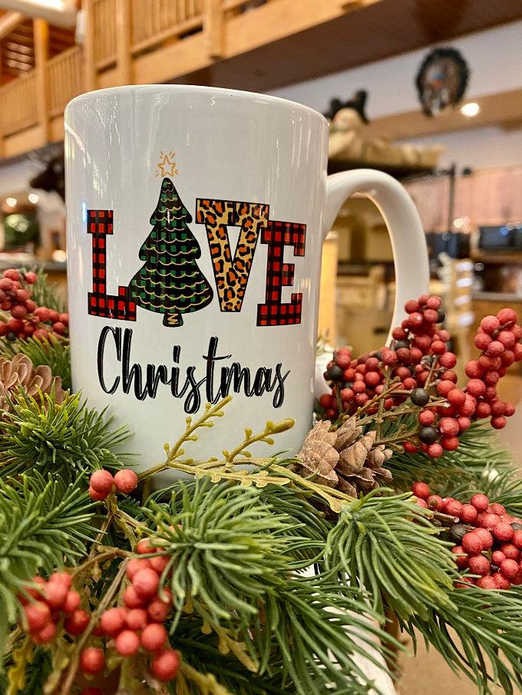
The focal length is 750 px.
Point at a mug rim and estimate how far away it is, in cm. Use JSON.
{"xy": [196, 88], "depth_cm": 22.0}
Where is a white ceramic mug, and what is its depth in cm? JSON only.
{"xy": [206, 257], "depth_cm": 22.7}
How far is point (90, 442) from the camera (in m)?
0.234
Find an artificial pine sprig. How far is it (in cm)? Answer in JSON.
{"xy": [391, 555], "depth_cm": 19.7}
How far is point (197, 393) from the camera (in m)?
0.237
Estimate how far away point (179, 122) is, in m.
0.220
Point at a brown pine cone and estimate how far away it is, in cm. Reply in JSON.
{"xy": [345, 458], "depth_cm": 23.7}
